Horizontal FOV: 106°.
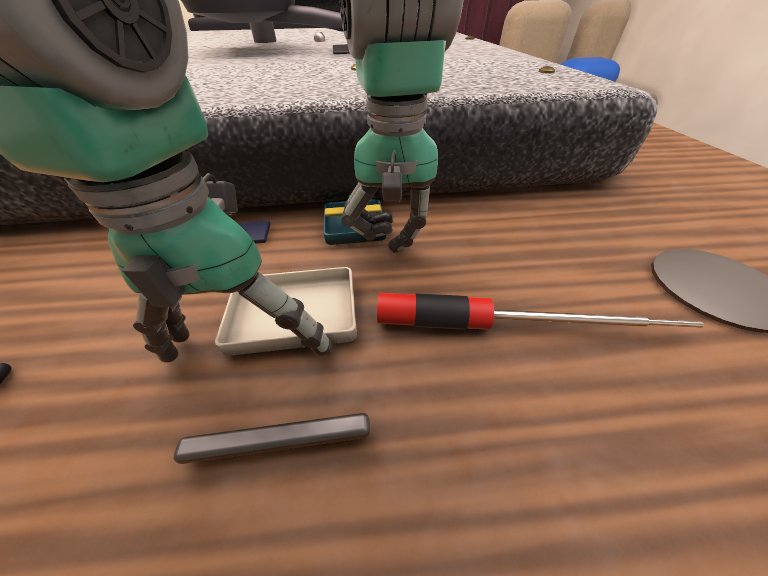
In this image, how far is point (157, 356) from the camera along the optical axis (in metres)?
0.275

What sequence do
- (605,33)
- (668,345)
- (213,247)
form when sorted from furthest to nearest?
1. (605,33)
2. (668,345)
3. (213,247)

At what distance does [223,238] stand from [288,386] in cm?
15.6

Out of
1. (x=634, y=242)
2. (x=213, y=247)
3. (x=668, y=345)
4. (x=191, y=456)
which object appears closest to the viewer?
(x=213, y=247)

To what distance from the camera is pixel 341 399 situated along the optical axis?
0.267m

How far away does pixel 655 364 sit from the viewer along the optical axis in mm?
288

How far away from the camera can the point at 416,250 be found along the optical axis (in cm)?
41.9

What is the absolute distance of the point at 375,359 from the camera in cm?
29.5

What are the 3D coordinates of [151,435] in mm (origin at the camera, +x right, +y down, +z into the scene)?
(-198, 126, 246)

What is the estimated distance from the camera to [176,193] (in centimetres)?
15.9

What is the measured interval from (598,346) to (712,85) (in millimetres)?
2467

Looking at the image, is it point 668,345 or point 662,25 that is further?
point 662,25

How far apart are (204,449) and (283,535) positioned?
3.33 inches

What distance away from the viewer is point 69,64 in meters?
0.099

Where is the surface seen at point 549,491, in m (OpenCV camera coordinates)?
(0.124, 0.152, 0.216)

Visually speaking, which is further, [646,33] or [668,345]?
[646,33]

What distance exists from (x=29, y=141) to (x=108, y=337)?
27.6cm

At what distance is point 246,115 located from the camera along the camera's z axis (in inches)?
15.84

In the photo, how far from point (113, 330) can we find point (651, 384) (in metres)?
0.560

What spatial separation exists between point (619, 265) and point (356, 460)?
413mm

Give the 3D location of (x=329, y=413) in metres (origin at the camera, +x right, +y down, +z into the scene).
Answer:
(-0.049, 0.112, 0.258)

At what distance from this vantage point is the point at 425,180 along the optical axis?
1.045 ft

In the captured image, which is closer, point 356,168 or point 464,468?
point 464,468
